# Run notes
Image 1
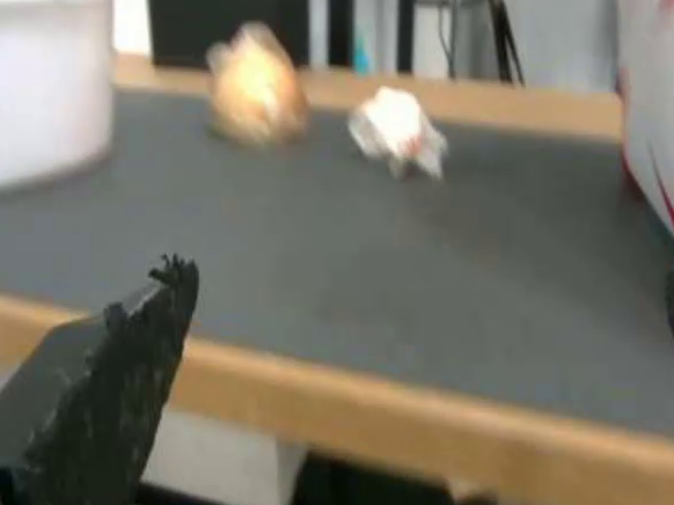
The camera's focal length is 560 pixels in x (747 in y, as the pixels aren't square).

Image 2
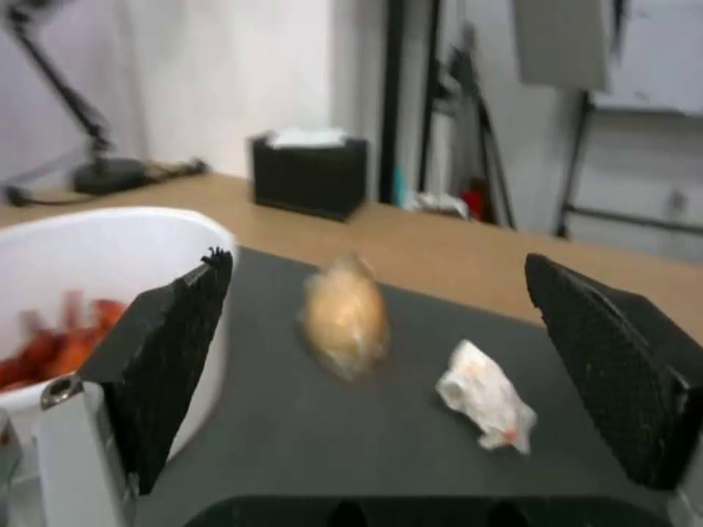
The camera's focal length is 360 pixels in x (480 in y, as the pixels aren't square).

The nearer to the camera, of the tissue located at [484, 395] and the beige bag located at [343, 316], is the tissue.
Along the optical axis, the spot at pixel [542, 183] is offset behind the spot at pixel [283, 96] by 1847 millimetres.
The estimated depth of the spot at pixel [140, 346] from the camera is 80 millimetres.
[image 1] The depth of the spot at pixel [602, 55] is 2654 millimetres.
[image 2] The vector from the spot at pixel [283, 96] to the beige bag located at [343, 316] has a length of 531 millimetres.
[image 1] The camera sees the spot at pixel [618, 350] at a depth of 226 millimetres.
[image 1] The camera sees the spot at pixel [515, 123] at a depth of 604 millimetres.
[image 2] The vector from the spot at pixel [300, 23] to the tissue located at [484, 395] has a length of 636 millimetres.
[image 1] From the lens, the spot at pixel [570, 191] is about 391 millimetres away.
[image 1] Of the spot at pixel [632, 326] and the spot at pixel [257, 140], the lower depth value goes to the spot at pixel [632, 326].
